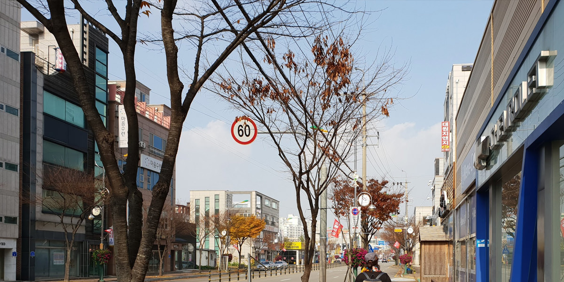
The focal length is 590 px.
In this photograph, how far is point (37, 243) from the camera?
4403cm

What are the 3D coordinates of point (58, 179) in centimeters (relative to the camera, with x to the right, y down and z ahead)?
(-1634, 284, 4328)

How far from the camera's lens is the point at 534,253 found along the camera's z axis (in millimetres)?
7379

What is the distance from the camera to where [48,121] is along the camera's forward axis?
4550 cm

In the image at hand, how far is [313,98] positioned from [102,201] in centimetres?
3322

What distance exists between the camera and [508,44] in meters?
9.74

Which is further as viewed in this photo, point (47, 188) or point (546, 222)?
point (47, 188)

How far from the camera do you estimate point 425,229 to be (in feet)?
107

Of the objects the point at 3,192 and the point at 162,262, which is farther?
the point at 162,262

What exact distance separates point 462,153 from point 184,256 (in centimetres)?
6050

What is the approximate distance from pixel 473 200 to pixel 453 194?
25.6 feet

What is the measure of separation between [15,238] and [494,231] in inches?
1495

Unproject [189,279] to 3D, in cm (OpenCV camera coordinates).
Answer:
(-748, 1121, 4784)

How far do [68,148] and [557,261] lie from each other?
46672mm

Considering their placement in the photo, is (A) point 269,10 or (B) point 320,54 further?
(B) point 320,54

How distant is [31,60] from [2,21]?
3750mm

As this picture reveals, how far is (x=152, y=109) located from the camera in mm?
64500

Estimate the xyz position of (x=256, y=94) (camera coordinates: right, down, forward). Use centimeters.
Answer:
(-71, -129, 1642)

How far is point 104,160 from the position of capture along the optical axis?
5941 millimetres

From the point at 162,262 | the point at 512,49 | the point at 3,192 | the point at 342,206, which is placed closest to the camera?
the point at 512,49

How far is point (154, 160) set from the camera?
208 ft

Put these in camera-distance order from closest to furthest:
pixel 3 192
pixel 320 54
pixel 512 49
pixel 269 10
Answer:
pixel 269 10 < pixel 512 49 < pixel 320 54 < pixel 3 192

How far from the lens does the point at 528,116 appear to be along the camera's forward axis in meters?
7.45
